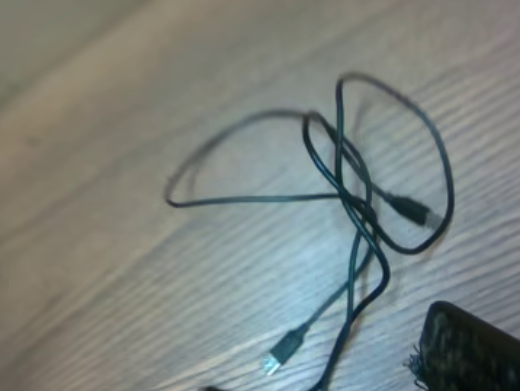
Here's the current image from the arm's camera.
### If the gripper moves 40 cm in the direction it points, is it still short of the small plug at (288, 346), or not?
No

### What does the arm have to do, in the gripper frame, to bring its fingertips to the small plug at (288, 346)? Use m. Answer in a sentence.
In the end effector's frame, the offset from the fingertips to the small plug at (288, 346) is 0.08 m to the right, 0.24 m down and 0.22 m forward.

